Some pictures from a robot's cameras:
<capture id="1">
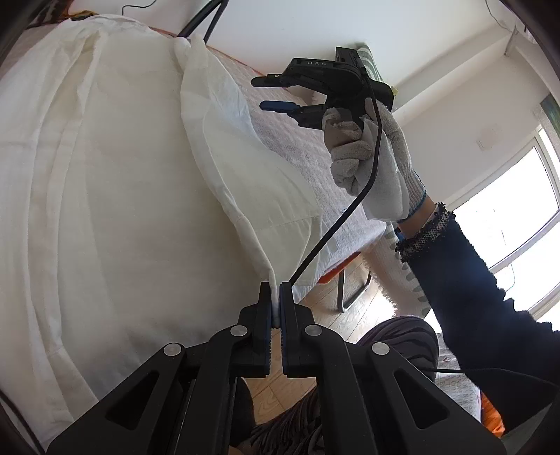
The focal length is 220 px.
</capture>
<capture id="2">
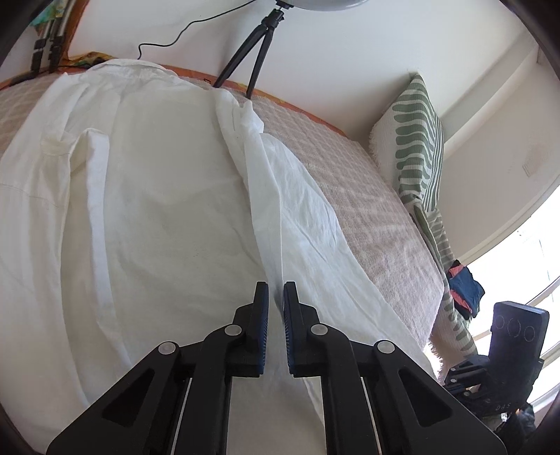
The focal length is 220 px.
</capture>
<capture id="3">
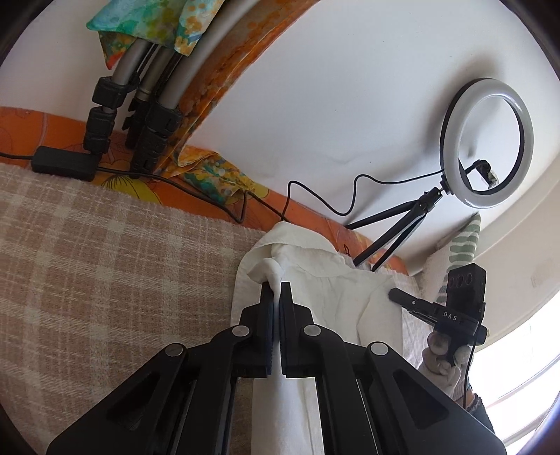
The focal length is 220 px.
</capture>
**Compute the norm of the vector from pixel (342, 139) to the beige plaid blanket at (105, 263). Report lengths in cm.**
27.6 centimeters

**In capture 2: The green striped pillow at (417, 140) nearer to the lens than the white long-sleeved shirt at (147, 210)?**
no

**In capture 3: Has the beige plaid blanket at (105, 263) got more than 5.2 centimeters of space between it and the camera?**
yes

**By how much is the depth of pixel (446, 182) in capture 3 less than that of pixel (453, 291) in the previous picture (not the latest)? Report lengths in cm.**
42.4 centimeters

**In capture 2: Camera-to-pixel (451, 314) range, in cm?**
46.9 centimeters

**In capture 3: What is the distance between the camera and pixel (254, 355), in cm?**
7.2 centimeters

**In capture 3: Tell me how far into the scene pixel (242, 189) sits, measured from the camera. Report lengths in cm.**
23.6 centimeters

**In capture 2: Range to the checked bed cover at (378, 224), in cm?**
36.3 centimeters

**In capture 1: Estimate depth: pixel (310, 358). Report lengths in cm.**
6.5 centimeters

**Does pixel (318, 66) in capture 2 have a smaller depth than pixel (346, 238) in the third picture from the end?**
no

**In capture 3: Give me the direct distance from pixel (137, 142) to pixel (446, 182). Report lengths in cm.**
42.8 centimeters

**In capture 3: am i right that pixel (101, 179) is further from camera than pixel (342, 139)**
no

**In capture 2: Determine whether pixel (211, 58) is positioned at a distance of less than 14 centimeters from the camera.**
no

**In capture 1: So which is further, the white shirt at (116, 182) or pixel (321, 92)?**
pixel (321, 92)

